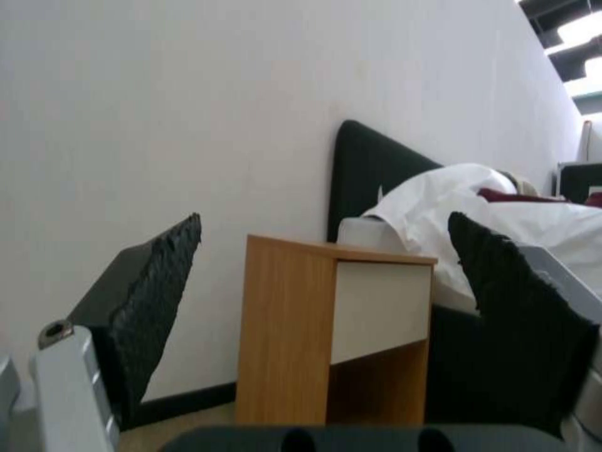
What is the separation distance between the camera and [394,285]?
0.688m

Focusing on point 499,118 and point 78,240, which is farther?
point 499,118

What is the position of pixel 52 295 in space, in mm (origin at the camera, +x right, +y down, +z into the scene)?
(-589, 125, 716)

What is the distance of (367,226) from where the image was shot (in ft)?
3.292

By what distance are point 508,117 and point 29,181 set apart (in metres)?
2.804

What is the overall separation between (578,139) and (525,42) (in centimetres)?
204.1

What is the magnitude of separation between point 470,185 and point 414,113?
0.636 m

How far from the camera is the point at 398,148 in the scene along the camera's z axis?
138.9cm

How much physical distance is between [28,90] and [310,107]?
2.697 ft

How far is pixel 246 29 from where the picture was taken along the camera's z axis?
100.1 cm

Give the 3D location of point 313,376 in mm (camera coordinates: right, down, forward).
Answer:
(24, 219, 585)

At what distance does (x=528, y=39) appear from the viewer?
2530 mm

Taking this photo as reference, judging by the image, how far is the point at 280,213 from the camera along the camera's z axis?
1.120 metres

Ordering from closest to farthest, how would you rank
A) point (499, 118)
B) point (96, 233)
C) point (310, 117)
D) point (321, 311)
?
point (321, 311) < point (96, 233) < point (310, 117) < point (499, 118)

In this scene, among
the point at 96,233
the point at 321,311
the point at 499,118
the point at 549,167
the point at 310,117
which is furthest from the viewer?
the point at 549,167

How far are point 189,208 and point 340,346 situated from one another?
56.6 centimetres

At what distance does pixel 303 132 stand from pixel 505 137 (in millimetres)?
1939

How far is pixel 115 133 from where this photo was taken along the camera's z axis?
78.6 centimetres

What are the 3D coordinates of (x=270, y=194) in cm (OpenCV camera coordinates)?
(-10.9, -8.3, 109.0)

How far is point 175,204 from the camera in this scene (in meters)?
0.890

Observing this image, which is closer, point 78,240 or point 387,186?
point 78,240

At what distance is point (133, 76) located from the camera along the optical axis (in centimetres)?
80.7
